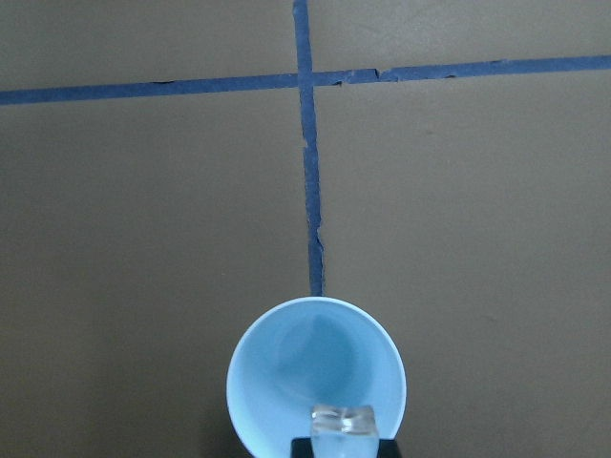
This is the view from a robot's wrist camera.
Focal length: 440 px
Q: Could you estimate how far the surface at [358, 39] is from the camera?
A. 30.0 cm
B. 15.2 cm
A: A
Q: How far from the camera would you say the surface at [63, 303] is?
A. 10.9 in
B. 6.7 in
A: A
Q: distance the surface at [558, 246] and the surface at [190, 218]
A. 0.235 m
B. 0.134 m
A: A
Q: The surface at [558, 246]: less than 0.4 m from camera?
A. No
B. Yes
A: B
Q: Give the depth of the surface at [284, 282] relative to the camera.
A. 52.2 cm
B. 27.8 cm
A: B
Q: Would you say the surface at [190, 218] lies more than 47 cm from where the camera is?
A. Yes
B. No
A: B
